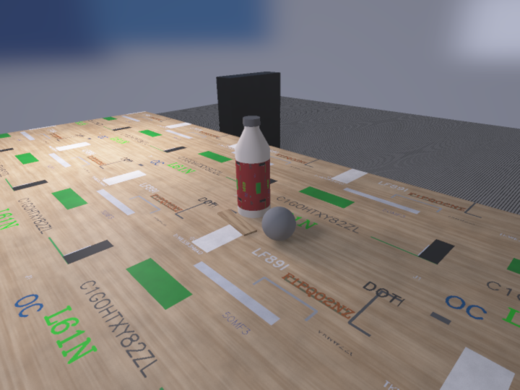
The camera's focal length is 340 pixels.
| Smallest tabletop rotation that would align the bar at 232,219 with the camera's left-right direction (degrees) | 56 |
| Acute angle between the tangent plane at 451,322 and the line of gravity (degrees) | 90 |
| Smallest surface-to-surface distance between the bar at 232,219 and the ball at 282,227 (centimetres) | 2.2 |
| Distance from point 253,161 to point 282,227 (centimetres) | 13.3 |
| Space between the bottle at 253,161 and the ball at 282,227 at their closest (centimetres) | 5.3 |
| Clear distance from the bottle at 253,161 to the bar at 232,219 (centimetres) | 0.8 |
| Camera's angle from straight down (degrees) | 65 |
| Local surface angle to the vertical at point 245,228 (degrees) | 90 |
